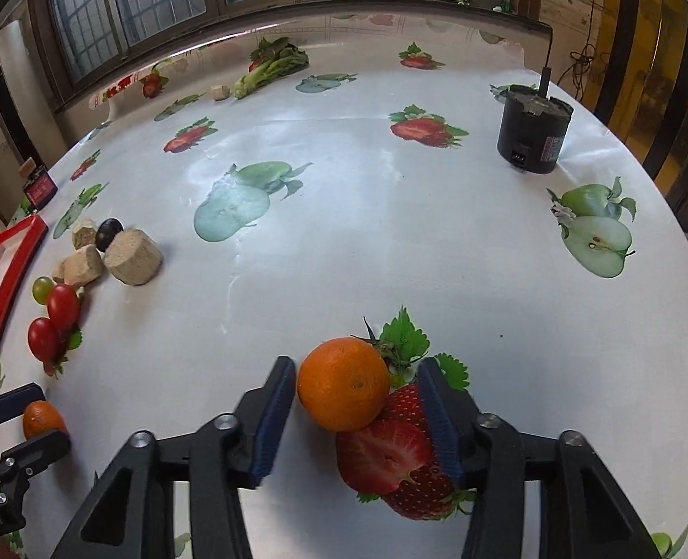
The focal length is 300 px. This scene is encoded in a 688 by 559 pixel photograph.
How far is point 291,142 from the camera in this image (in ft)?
0.83

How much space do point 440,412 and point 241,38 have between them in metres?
0.60

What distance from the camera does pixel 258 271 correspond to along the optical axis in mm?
170

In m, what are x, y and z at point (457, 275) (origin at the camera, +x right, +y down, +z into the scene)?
(0.061, -0.002, 0.156)

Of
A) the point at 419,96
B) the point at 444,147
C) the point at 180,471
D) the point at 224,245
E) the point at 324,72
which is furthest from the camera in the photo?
the point at 324,72

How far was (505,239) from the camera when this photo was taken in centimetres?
16.8

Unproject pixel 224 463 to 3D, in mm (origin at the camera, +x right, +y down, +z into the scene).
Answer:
(-30, 45, 60)

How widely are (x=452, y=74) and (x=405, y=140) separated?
247 millimetres

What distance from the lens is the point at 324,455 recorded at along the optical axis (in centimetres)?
11.0

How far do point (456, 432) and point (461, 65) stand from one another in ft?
1.75

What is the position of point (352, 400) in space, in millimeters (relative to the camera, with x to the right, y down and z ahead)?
(3, 42, 100)

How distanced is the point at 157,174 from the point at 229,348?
230mm

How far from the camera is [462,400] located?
0.09m

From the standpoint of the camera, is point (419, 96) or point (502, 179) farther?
point (419, 96)

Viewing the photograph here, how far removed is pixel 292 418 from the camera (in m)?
0.12

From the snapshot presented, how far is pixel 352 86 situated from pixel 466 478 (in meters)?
0.40

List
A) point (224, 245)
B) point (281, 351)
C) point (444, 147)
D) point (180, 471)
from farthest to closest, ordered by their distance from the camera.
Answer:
point (444, 147) > point (224, 245) > point (281, 351) > point (180, 471)

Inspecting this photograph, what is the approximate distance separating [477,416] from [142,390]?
16.2 cm

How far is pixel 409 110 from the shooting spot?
0.914 feet

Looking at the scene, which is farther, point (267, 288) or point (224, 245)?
point (224, 245)

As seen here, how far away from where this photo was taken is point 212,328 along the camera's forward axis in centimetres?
15.0

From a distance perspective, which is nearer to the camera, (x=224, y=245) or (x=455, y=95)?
(x=224, y=245)

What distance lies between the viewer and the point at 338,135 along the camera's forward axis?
25.2 centimetres
